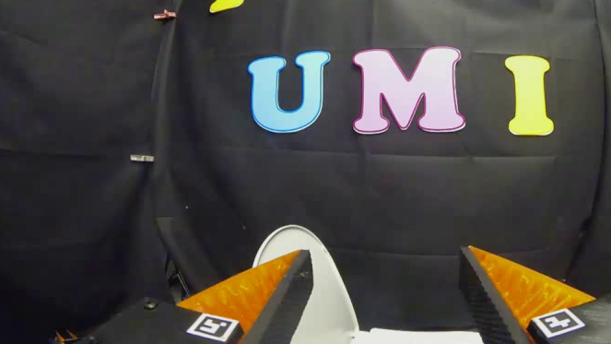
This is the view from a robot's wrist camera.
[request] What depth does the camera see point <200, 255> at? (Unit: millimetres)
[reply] 1215 mm.
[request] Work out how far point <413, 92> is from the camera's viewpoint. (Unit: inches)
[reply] 34.3 in.
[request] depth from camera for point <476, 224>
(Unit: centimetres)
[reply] 84.7 cm.
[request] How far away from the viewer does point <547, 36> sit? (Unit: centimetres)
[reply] 71.4 cm.
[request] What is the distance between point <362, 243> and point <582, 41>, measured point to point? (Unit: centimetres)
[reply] 120.1 cm.
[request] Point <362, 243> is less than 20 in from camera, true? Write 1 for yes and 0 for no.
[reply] 0
